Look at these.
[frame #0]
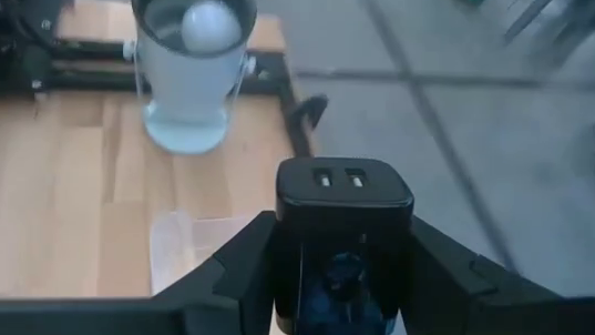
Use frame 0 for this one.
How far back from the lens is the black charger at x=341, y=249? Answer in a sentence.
It's 0.09 metres away.
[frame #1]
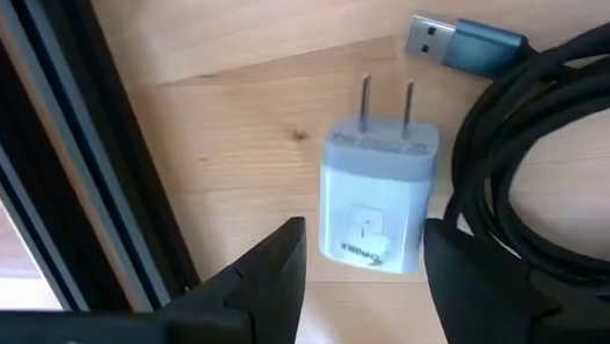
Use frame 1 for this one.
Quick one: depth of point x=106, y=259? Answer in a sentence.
The camera is 0.19 metres from point x=106, y=259.
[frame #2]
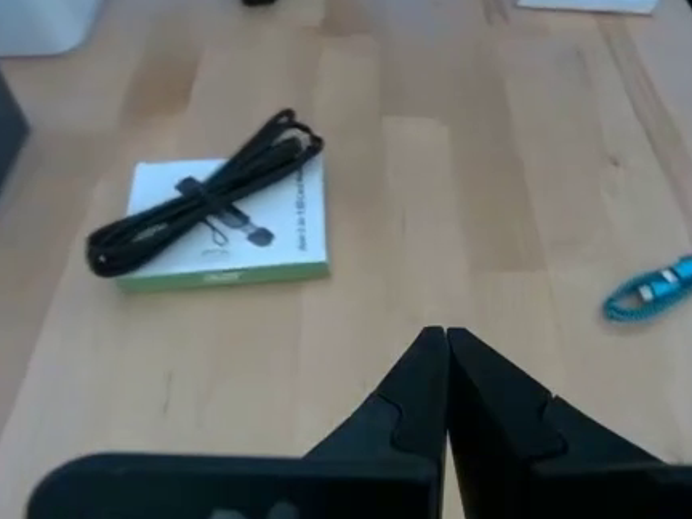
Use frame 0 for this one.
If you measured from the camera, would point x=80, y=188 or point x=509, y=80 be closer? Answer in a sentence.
Point x=80, y=188 is nearer.
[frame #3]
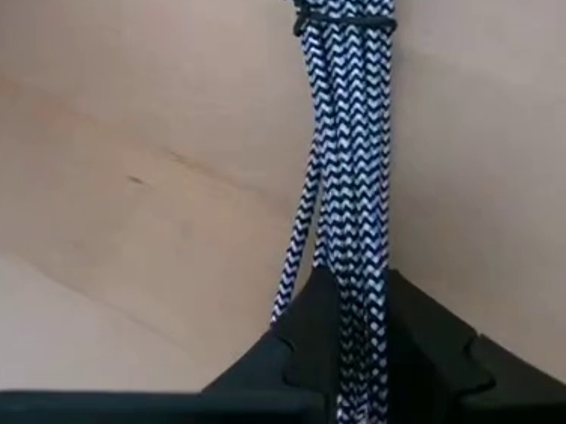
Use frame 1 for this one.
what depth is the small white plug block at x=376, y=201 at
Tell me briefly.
0.10 metres, roughly.
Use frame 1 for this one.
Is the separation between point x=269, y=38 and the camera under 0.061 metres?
no
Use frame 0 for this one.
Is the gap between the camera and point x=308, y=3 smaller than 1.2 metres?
no
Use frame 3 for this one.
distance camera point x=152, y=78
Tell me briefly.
About 0.13 metres.
